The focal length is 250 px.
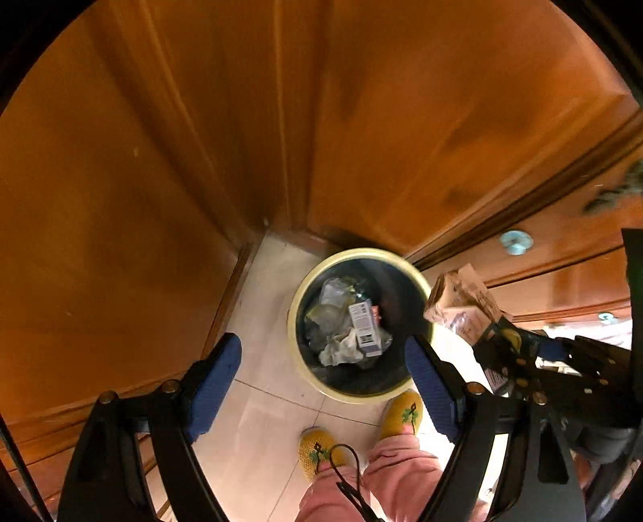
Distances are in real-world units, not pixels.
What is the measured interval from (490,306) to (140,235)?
0.280 m

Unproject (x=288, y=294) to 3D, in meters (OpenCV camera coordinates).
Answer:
(-0.074, 0.053, 0.583)

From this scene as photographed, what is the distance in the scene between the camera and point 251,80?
6.61 inches

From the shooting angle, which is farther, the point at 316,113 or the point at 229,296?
the point at 229,296

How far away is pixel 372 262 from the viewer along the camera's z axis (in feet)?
1.315

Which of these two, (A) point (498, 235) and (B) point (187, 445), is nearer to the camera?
(B) point (187, 445)

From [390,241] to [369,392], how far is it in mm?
241

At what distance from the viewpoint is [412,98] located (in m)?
0.139

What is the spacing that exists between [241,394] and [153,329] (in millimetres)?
375

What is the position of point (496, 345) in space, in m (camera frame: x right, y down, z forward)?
(0.120, 0.050, 0.132)

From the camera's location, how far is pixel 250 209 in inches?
16.24

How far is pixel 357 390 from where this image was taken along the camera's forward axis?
1.209 feet

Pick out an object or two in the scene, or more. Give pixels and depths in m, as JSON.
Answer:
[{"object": "small white box", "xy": [364, 327], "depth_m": 0.443}, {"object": "trash bin", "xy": [299, 299], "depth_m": 0.347}, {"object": "wooden cabinets", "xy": [161, 160], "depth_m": 0.156}]

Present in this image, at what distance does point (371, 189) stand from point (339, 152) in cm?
6.1

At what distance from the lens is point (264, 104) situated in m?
0.196

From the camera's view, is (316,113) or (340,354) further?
(340,354)

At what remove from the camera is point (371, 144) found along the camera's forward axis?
0.667 ft

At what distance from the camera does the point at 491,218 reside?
21.2 cm
